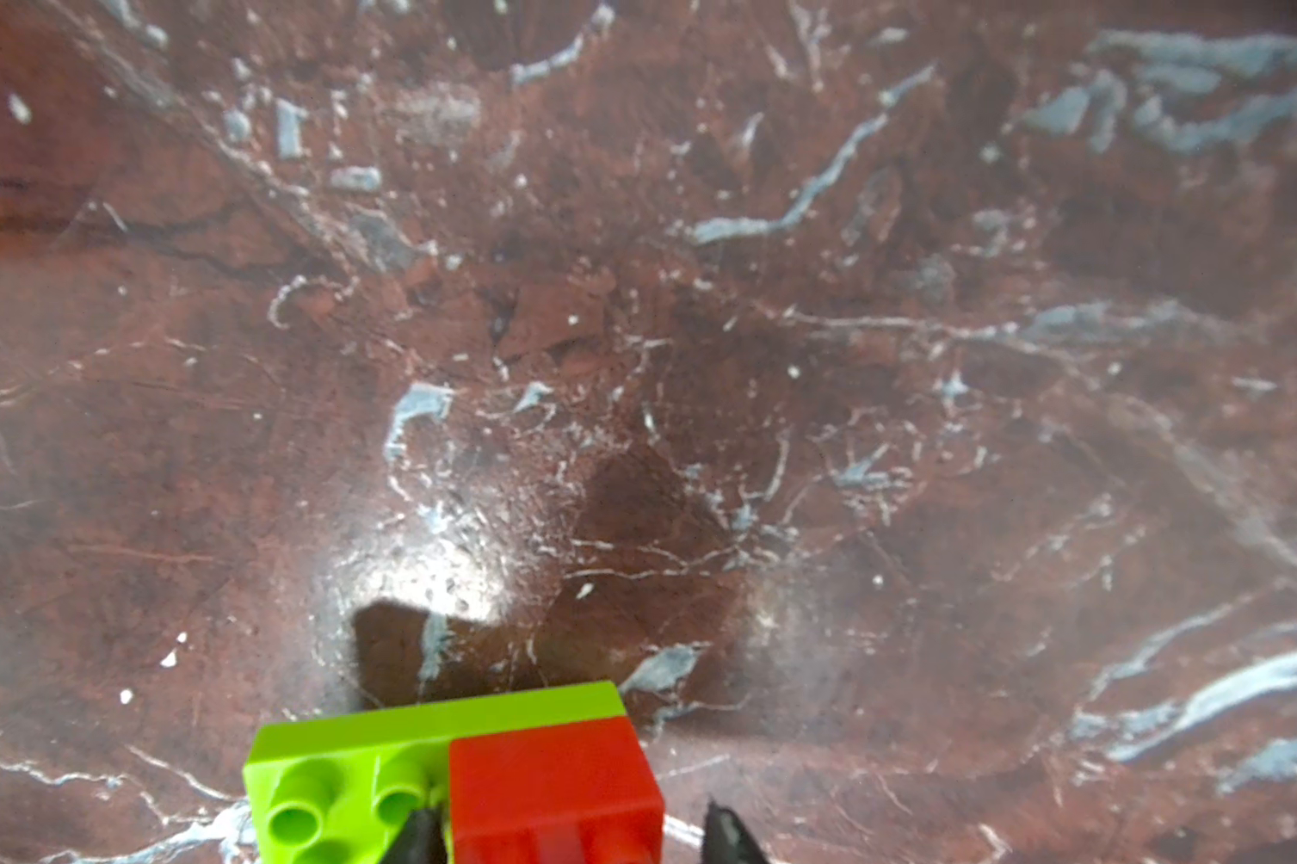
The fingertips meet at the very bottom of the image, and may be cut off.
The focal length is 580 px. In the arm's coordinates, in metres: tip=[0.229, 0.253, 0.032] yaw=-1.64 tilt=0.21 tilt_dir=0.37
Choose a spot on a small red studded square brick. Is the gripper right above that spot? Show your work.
Small red studded square brick: pixel (552, 768)
Spot straight below the gripper: (572, 837)
Error right in the picture ≈ -0.003 m
Error up in the picture ≈ 0.012 m
Picture right, in the arm's axes = (cos(yaw), sin(yaw)) = (cos(-1.64), sin(-1.64)) = (-0.069, -0.998)
Picture up, in the arm's axes = (-sin(yaw), cos(yaw)) = (0.998, -0.069)
Move = error right * picture right + error up * picture up = -0.003 * (-0.069, -0.998) + 0.012 * (0.998, -0.069) = (0.012, 0.002) m
Target = tip + move = (0.229, 0.253) + (0.012, 0.002) = (0.241, 0.255) m
Length of the move = sqrt(0.012^2 + 0.002^2) = 0.012 m
Lined up (within 0.02 m)? 0.012 < 0.02, so yes
